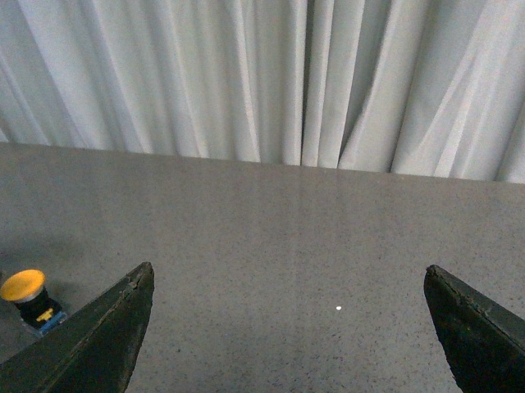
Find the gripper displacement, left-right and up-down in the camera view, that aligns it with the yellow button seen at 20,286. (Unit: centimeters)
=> left 24.8, down 16.4
